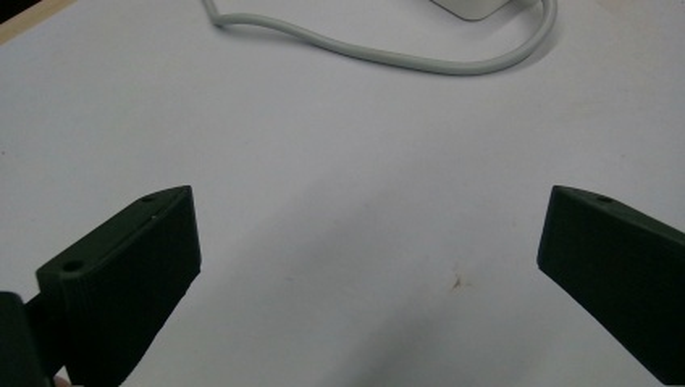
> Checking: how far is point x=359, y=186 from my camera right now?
0.18 m
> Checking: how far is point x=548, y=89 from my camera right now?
0.19 m
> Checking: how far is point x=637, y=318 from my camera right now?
0.07 m
